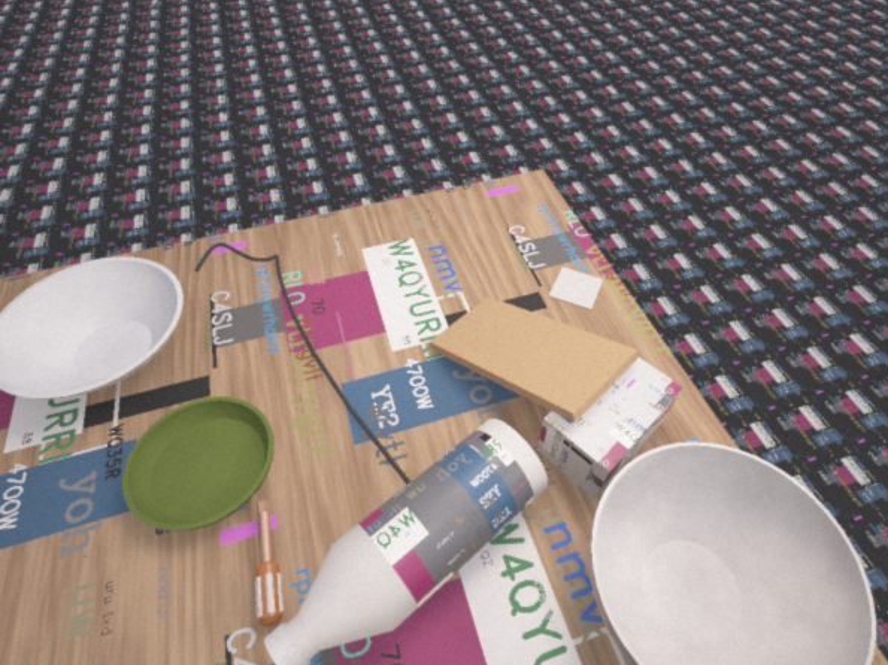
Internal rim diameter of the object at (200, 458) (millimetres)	106 mm
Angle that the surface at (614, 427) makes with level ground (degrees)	0°
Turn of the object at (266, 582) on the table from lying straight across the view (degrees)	75°
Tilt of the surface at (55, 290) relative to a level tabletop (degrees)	53°
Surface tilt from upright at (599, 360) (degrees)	69°
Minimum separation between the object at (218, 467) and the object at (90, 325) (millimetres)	45 mm
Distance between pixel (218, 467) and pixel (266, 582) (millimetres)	111 mm
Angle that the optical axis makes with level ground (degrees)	52°
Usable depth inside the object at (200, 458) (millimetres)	16 mm
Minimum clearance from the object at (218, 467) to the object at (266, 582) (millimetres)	6 mm
